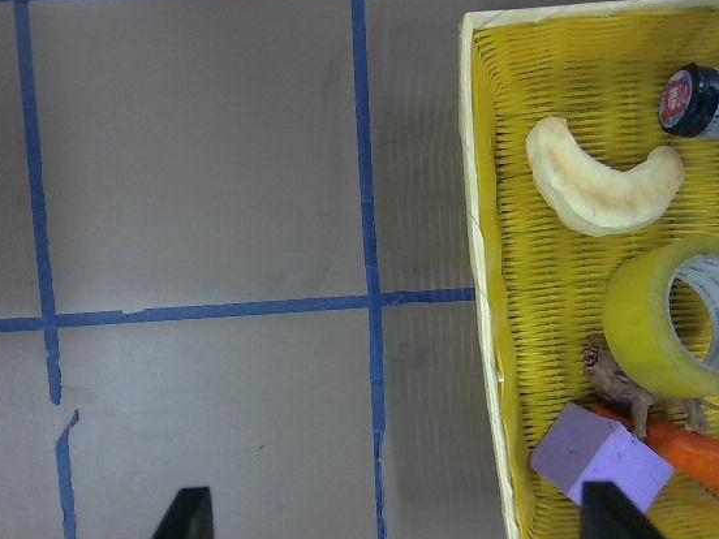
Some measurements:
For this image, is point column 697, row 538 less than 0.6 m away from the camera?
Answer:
yes
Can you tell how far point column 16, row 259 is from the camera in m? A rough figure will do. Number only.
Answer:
0.44
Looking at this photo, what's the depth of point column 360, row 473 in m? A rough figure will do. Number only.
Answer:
0.47
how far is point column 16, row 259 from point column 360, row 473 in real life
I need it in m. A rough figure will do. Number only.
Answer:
0.30
